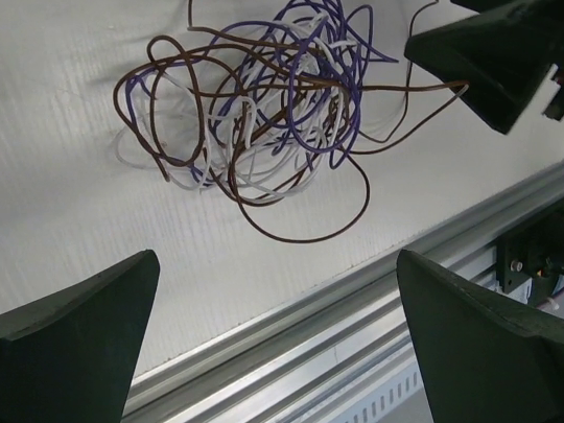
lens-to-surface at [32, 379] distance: 0.07 m
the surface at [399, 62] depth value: 0.30 m
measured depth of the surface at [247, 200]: 0.26 m
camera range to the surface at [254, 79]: 0.24 m
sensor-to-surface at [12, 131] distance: 0.18 m
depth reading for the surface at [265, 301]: 0.28 m
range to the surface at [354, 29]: 0.28 m
